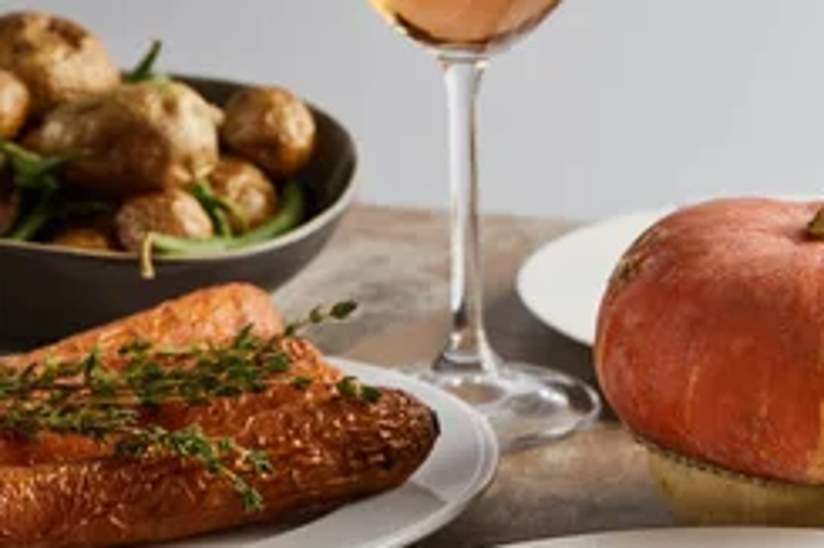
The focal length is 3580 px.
The longest visible dimension of the roasted potato at pixel 132,139 is 6cm.
In the real scene, the roasted potato at pixel 132,139 and the pumpkin at pixel 822,351 are separated by 30cm, point to point.
Of the pumpkin at pixel 822,351 and the roasted potato at pixel 132,139, the one in front from the camera's view is the pumpkin.
